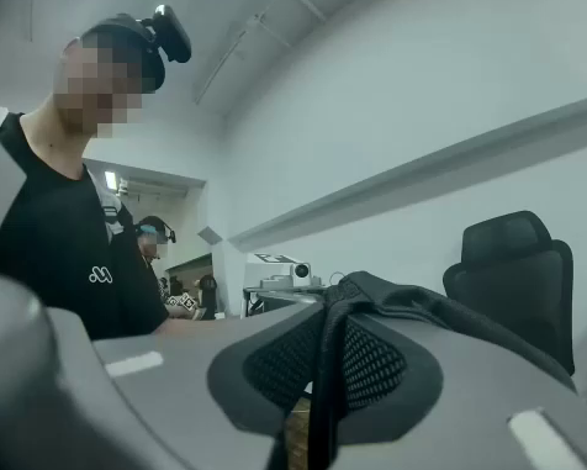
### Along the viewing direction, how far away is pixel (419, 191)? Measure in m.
Approx. 0.749 m

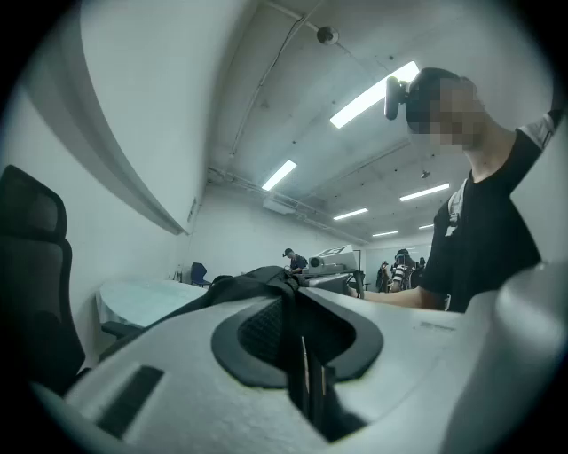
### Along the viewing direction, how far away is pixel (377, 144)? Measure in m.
Approx. 2.177 m

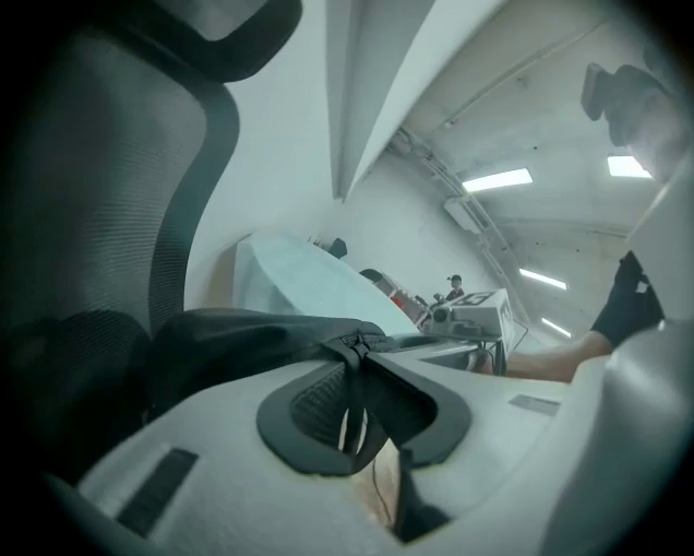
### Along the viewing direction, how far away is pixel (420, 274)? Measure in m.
Approx. 3.863 m

